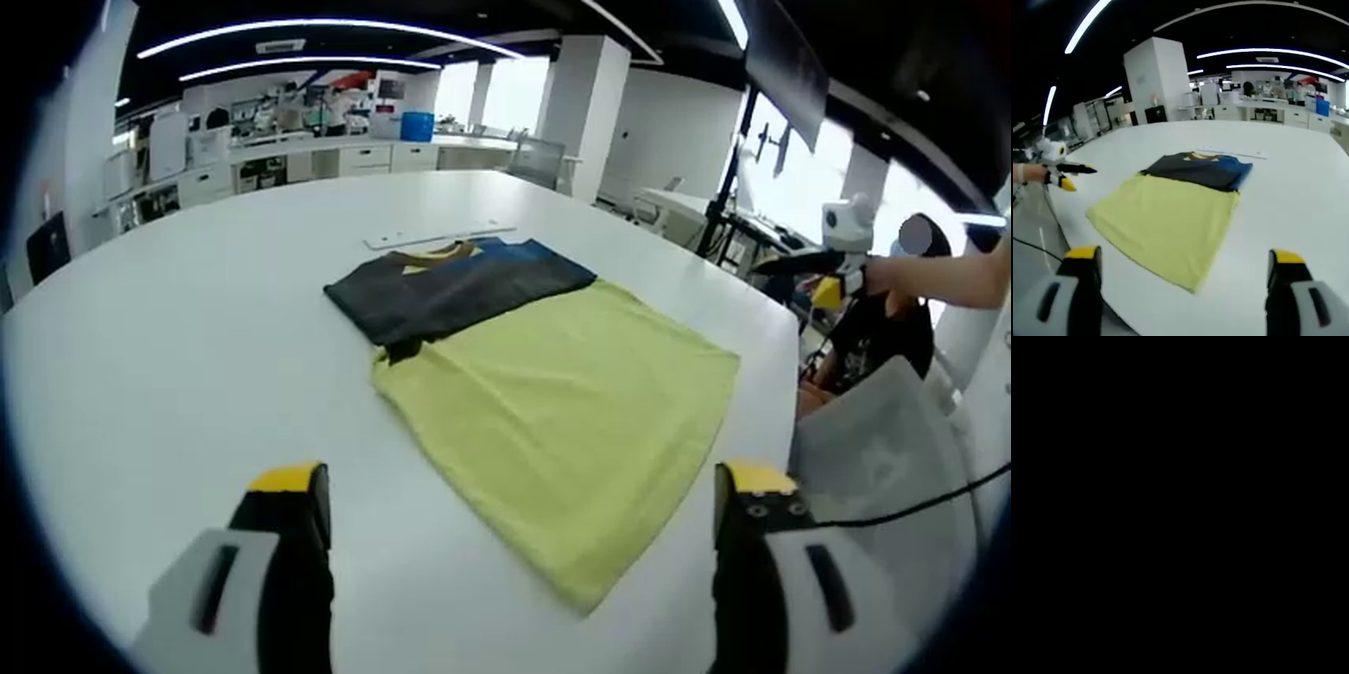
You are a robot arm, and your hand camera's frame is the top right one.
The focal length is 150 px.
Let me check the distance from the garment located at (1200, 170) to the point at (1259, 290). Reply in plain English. The distance separating the garment located at (1200, 170) and the point at (1259, 290) is roughly 0.354 m.
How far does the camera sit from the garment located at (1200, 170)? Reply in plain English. The estimated depth of the garment located at (1200, 170) from the camera is 0.444 m.
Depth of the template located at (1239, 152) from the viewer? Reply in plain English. The template located at (1239, 152) is at a depth of 0.533 m.
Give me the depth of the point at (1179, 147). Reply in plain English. In this image, the depth of the point at (1179, 147) is roughly 0.678 m.
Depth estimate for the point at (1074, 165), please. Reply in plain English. From the viewpoint of this photo, the point at (1074, 165) is 0.380 m away.
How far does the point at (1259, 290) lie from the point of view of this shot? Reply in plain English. The point at (1259, 290) sits 0.132 m from the camera.
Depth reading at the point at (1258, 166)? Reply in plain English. From the lens, the point at (1258, 166) is about 0.422 m away.
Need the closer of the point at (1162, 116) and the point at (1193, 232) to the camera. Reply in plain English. Comparing how far the point at (1162, 116) and the point at (1193, 232) are from the camera, the nearer is the point at (1193, 232).
